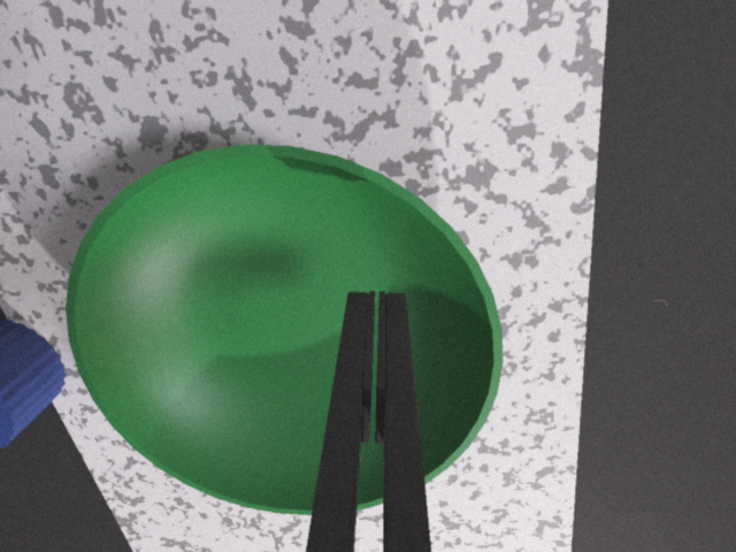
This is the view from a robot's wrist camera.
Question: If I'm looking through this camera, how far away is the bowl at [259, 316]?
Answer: 0.179 meters

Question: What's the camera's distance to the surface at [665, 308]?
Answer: 0.173 meters

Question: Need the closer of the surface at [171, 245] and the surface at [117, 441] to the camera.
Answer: the surface at [171, 245]

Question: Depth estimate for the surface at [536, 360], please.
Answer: 0.186 meters

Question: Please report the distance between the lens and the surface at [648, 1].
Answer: 0.132 meters

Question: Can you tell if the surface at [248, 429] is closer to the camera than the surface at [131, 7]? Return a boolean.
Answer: false

